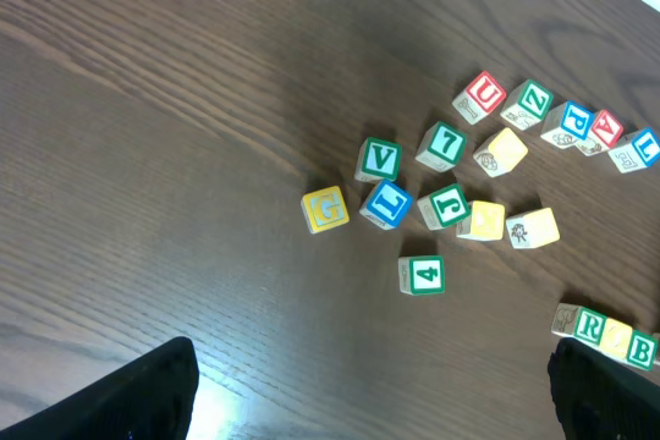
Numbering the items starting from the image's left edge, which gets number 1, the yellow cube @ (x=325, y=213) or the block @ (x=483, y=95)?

the yellow cube

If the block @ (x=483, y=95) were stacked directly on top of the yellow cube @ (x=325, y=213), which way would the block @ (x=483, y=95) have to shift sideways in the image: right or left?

left

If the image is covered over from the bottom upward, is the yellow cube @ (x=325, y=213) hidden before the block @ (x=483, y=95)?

yes

